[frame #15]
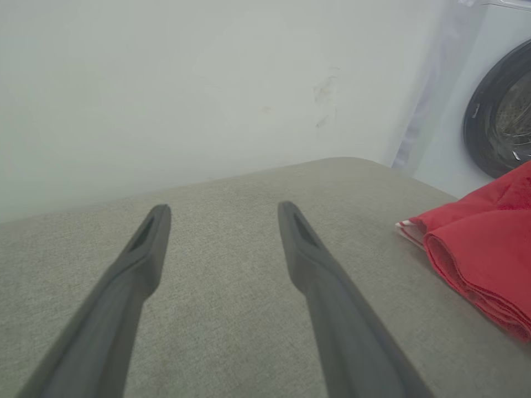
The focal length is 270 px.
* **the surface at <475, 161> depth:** 104.7 centimetres.
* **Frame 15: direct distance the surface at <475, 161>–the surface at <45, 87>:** 129.7 centimetres.
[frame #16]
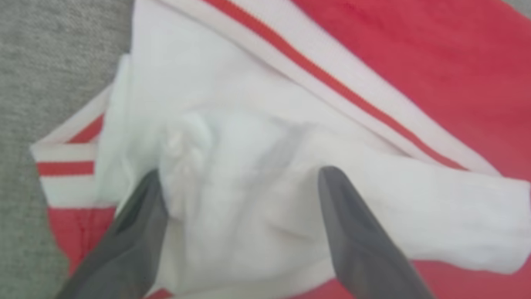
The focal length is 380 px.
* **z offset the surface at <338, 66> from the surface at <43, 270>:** 3.3 centimetres.
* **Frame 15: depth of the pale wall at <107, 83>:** 42.8 centimetres.
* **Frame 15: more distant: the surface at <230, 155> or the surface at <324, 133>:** The surface at <324, 133>.
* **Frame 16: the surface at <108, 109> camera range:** 10.0 centimetres.
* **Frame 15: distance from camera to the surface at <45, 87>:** 37.9 centimetres.
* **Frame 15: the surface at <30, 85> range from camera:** 36.5 centimetres.
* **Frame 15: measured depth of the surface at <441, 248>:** 30.5 centimetres.
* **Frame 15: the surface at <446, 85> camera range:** 101.2 centimetres.
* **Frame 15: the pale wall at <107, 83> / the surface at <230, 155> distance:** 30.3 centimetres.
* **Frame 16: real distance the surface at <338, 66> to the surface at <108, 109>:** 7.5 centimetres.
